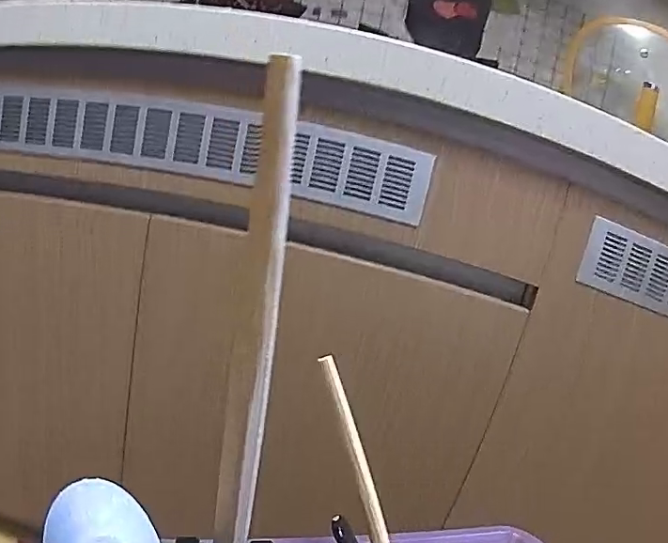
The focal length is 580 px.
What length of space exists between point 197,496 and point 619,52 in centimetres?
114.6

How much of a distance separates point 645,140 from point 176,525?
0.78 m

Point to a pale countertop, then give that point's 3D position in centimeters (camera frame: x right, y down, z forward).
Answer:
[137, 27], at (-19.1, -26.9, 55.5)

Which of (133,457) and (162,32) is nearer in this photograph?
(162,32)

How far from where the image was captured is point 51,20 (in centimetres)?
55.2

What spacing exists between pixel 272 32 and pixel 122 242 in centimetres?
29.2

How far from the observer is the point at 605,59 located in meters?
1.08

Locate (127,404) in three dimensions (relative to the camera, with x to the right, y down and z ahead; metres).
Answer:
(-0.262, 0.165, 0.688)

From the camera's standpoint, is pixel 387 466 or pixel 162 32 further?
pixel 387 466

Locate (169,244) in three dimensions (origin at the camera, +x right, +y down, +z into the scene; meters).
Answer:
(-0.182, -0.033, 0.636)

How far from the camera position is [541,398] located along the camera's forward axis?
2.170 ft

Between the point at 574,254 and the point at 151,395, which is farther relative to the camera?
the point at 151,395

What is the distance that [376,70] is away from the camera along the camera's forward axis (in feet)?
1.85

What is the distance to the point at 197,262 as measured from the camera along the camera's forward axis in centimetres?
63.9

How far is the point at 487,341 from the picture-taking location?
0.65 metres

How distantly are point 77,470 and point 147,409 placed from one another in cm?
16.1

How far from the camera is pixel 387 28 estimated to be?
1107 mm

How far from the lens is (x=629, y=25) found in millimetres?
973
